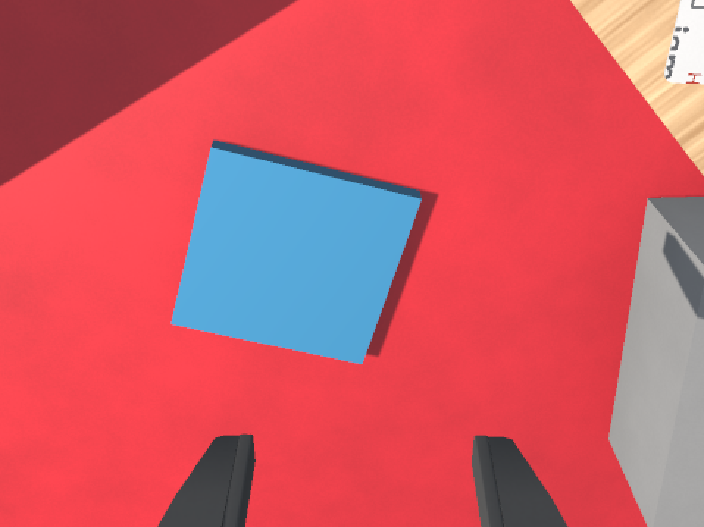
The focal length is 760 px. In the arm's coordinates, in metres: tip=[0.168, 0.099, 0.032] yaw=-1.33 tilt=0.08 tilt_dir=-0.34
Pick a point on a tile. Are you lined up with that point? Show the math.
Tile: at (291, 253)
Spot straight below the gripper: (348, 151)
Error right in the image ≈ -0.019 m
Error up in the image ≈ -0.034 m
Image right, in the arm's axes = (cos(yaw), sin(yaw)) = (cos(-1.33), sin(-1.33)) = (0.238, -0.971)
Image up, in the arm's axes = (-sin(yaw), cos(yaw)) = (0.971, 0.238)
Move = error right × image right + error up × image up = -0.019 × (0.238, -0.971) + (-0.034) × (0.971, 0.238) = (-0.038, 0.010) m
Goal = tip + move = (0.168, 0.099) + (-0.038, 0.010) = (0.130, 0.109) m
Length of the move = √((-0.038)² + 0.010²) = 0.039 m
Lined up (within 0.02 m)? 0.039 ≥ 0.02, so no
